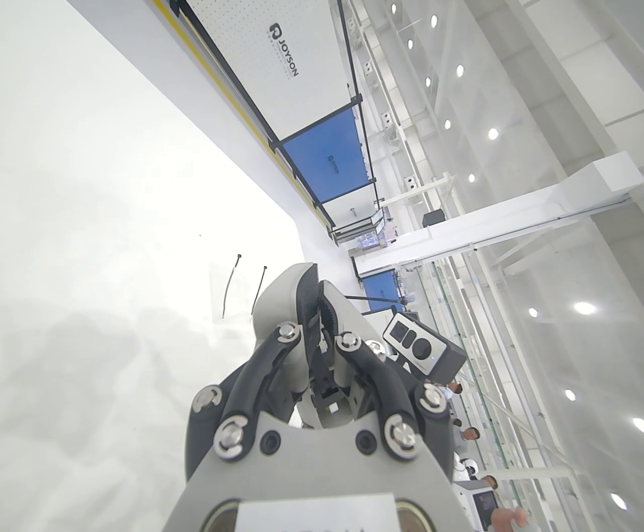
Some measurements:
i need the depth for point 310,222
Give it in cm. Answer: 286 cm
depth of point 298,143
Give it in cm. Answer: 229 cm
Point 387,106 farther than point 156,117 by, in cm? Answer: 486 cm
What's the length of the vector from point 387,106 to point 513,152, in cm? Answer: 306 cm
